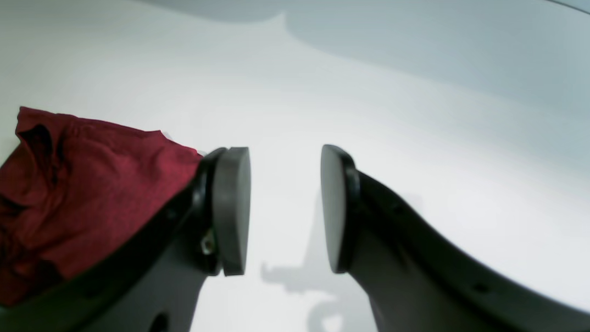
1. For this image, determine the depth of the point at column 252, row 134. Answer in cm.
35.5 centimetres
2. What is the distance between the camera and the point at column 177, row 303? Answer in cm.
7.4 centimetres
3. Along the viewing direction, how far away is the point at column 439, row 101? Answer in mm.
354 millimetres
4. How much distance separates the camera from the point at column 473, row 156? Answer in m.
0.323 metres
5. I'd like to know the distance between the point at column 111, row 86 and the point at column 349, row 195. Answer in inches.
16.8 inches
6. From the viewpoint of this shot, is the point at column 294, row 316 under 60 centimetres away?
yes
